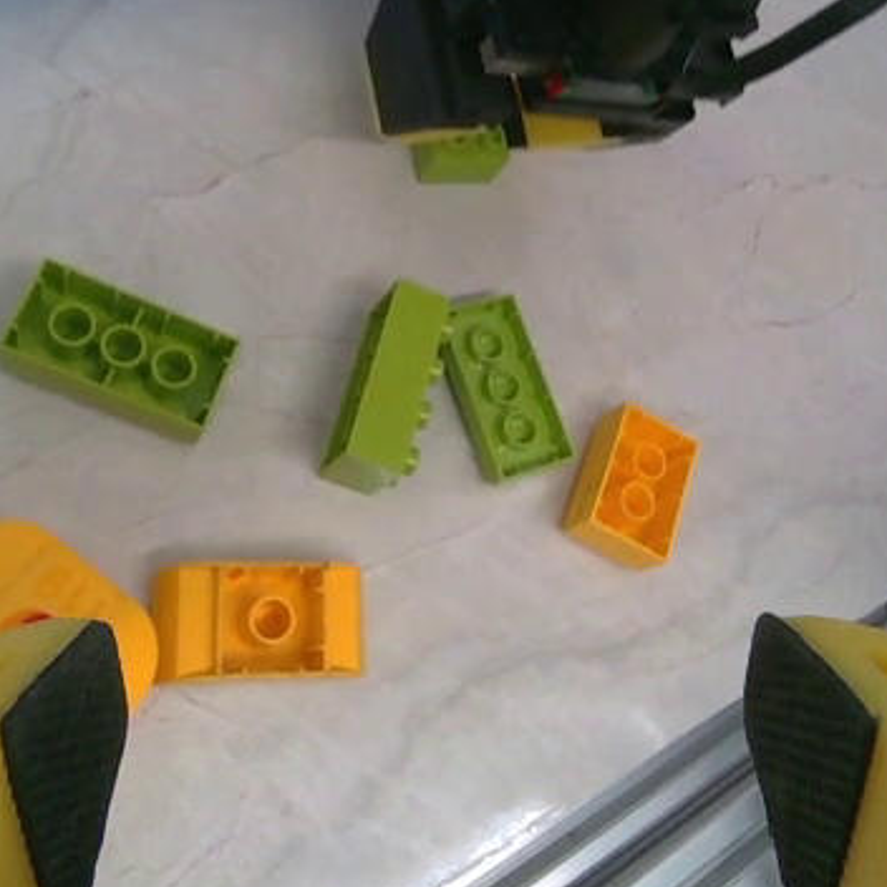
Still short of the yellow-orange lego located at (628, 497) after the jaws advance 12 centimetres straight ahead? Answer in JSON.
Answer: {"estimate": true}
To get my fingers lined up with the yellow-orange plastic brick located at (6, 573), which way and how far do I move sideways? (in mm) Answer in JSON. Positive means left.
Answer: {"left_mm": 107}
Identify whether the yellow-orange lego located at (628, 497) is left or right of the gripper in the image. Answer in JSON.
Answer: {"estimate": "right"}
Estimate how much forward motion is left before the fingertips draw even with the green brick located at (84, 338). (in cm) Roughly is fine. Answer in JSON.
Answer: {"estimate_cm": 19}
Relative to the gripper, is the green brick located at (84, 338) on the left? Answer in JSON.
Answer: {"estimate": true}
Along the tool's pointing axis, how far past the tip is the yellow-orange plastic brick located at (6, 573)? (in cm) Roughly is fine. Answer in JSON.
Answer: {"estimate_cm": 13}
